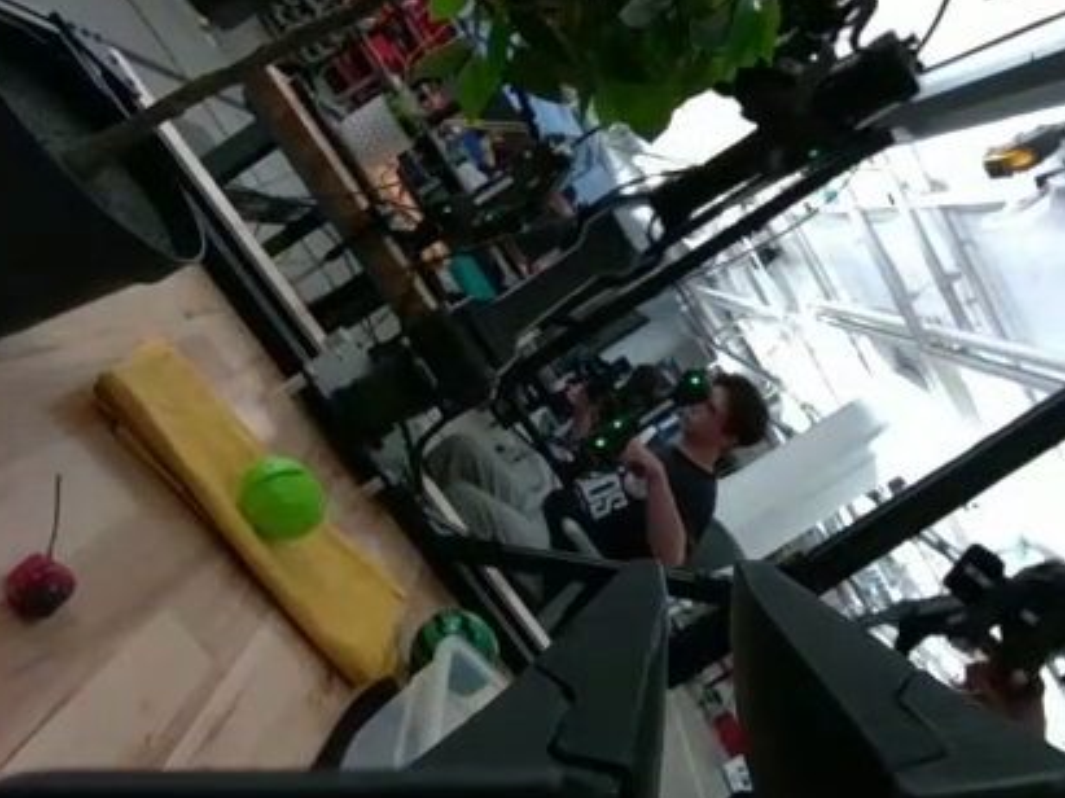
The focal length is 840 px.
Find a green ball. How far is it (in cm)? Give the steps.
Location: (281, 493)
Edge pixels: (249, 468), (311, 530)
Span in the image = sqrt((311 - 249)^2 + (530 - 468)^2) = 88 px
True span ≈ 5.1 cm
Distance = focal length * true span / span in the image = 840 * 5.1 / 88 = 48.7 cm
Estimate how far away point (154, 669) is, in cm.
36.1
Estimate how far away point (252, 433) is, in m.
0.560
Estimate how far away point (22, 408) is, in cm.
38.1
